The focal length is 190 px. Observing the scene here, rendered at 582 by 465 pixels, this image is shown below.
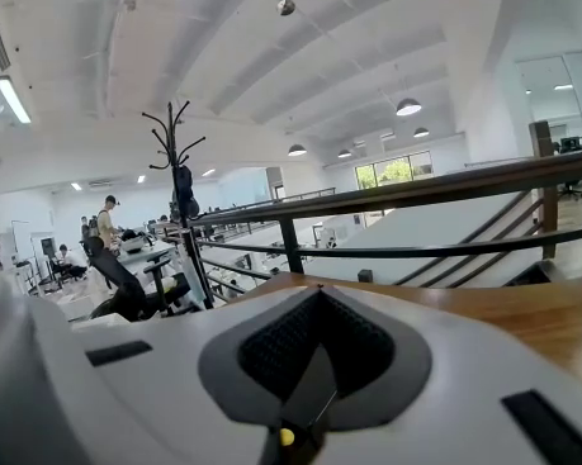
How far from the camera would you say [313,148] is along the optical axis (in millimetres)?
6354

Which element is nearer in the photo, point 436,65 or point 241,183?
point 436,65

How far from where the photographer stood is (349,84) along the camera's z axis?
397.1 cm

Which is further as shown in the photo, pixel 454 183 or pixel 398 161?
pixel 398 161

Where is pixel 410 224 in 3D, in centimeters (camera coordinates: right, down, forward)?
(143.0, -4.8, 204.6)

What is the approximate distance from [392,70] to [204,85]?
4.721 metres

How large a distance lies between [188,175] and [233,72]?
13.077ft

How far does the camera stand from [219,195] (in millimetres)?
6632

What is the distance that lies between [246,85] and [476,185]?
16.466 feet

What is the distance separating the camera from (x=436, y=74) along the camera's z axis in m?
3.139

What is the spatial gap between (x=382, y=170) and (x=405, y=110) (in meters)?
3.182

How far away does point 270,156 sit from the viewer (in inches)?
236.37

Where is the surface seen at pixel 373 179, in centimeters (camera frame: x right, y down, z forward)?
(296.9, -187.1, 627.0)

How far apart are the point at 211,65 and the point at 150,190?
17.054 ft

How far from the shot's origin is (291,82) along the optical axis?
400.2 centimetres

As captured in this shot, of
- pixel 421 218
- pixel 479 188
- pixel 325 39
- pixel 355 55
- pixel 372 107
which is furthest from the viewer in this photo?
pixel 372 107

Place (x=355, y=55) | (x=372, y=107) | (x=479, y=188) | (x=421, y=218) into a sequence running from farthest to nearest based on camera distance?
(x=372, y=107)
(x=355, y=55)
(x=421, y=218)
(x=479, y=188)

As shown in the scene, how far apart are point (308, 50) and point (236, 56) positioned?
152.7cm

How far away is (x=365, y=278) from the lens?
2.441 metres

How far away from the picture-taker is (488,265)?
4.701 ft

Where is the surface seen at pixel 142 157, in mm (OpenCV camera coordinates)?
(-4619, -2037, 4913)

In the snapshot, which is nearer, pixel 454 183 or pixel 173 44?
pixel 454 183

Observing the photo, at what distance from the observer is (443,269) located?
182.2 centimetres
